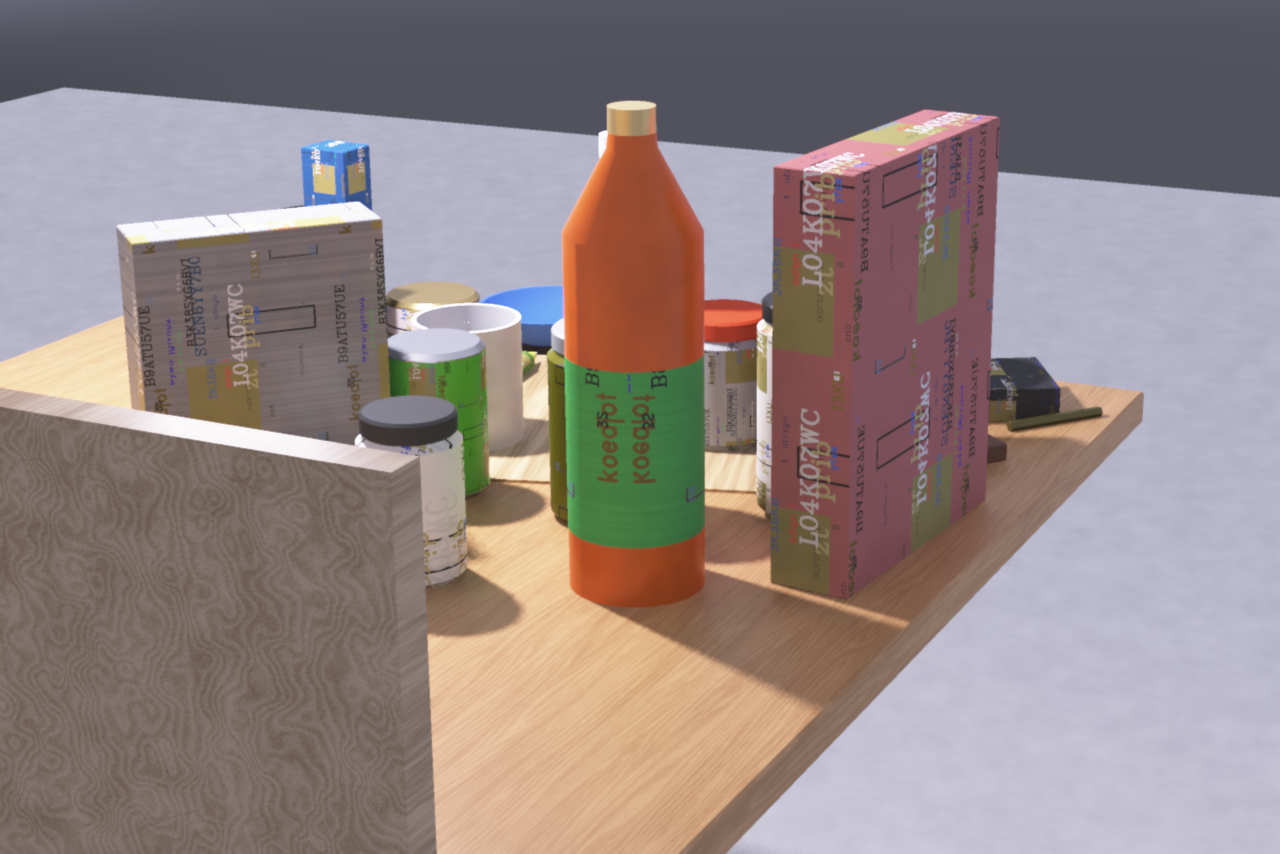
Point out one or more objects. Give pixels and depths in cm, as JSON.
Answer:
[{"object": "bottle", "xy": [634, 375], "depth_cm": 142.5}]

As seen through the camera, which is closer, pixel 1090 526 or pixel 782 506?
pixel 782 506

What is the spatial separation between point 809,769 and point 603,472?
164.5cm

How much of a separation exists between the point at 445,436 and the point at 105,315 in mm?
3825

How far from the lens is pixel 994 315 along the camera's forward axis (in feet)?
16.63

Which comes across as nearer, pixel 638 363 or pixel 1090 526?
pixel 638 363

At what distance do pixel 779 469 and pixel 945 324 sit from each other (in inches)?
6.29

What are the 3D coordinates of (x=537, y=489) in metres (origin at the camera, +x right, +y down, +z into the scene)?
(-0.074, 0.045, 1.684)

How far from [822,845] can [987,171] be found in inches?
56.65

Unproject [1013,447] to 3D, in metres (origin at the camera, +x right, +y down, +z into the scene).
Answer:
(0.282, 0.015, 1.761)

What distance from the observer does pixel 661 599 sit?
4.839ft

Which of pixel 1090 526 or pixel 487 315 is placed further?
pixel 1090 526

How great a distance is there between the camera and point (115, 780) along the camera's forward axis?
38.11 inches

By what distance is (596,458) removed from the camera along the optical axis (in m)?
1.45

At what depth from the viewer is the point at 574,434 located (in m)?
1.46

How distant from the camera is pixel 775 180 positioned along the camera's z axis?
4.676ft

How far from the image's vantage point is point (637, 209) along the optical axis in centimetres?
140.5

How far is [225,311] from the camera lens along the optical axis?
5.095ft
